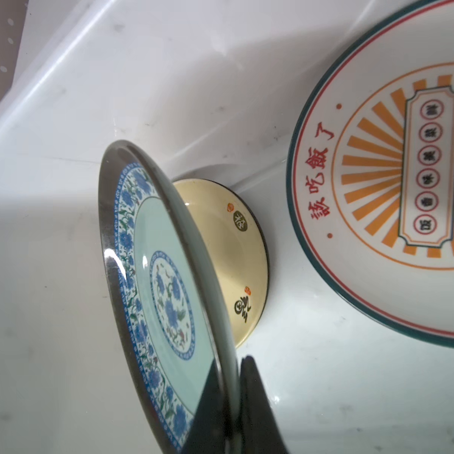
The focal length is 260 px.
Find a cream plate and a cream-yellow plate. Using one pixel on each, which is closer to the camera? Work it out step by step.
Cream plate: pixel (442, 159), depth: about 14.8 cm
Cream-yellow plate: pixel (225, 221), depth: about 22.6 cm
Compare the depths: 14.8 < 22.6
Answer: cream plate
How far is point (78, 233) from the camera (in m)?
0.249
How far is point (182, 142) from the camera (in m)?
0.212
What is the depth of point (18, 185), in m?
0.191
